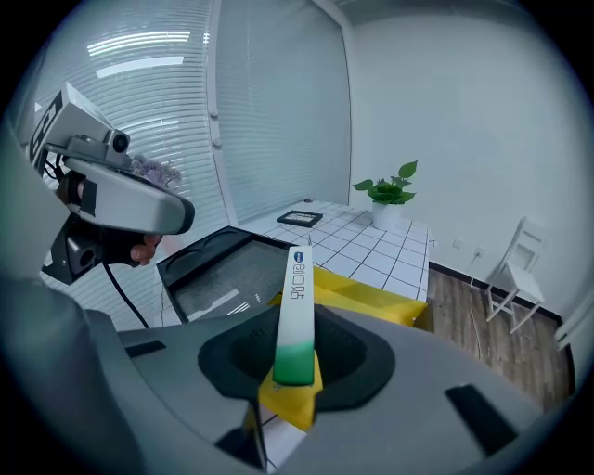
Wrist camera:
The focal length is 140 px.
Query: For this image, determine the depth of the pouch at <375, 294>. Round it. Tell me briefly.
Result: The camera is 19 centimeters from the pouch at <375, 294>.
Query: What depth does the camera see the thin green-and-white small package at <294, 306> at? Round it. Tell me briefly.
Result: I'd estimate 9 centimeters.
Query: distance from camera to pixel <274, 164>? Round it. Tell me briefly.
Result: 62 centimeters, roughly.
